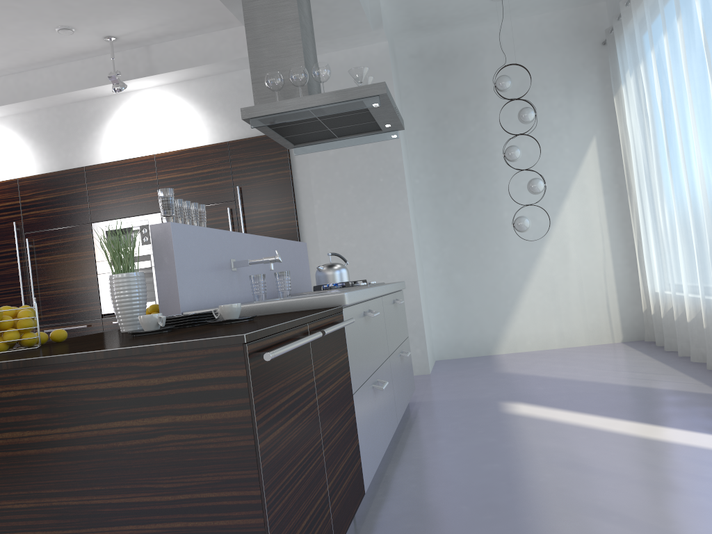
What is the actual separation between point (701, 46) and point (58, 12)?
16.2 ft

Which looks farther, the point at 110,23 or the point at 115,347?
the point at 110,23

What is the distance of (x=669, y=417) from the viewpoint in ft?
11.1

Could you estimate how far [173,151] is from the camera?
6252 mm

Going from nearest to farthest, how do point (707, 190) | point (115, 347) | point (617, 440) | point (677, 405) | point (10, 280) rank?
point (115, 347) → point (617, 440) → point (677, 405) → point (707, 190) → point (10, 280)

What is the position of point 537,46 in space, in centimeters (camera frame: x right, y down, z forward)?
(191, -232, 648)

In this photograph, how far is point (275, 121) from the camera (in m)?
3.78

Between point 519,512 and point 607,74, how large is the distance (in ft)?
17.5

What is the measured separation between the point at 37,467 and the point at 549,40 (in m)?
6.35

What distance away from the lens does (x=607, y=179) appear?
635 cm

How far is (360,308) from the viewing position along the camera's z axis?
289cm

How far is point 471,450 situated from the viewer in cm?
320

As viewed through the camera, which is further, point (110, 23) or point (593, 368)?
point (110, 23)

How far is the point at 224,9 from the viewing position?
5485mm

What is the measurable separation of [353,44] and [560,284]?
320cm

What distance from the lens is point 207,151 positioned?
6183 mm

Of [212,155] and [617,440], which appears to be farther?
[212,155]

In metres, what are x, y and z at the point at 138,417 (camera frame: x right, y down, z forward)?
(-0.53, 0.36, 1.49)

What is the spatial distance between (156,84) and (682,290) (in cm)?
526

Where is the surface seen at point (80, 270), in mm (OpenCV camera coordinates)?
(-2881, 40, 6444)

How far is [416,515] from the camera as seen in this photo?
7.99ft

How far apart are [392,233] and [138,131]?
9.42 feet

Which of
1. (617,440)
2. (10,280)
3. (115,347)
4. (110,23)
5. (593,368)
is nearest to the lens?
(115,347)
